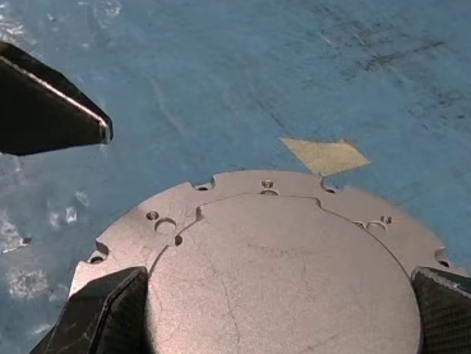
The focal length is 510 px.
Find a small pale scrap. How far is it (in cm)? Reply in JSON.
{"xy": [324, 159], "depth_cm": 20.2}
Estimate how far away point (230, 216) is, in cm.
11.3
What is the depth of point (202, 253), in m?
0.106
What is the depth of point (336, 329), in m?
0.094
